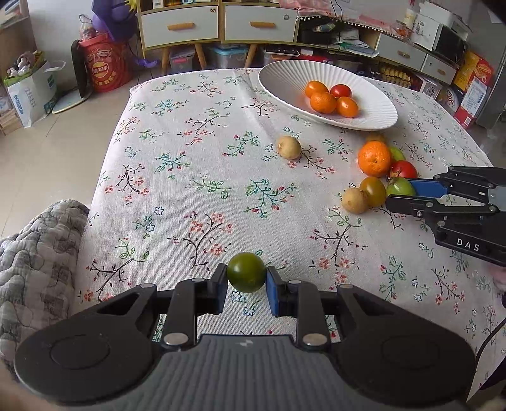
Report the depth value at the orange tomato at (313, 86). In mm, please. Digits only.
300
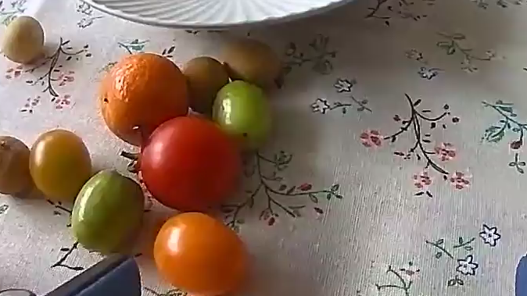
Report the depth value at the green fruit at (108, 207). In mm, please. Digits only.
211
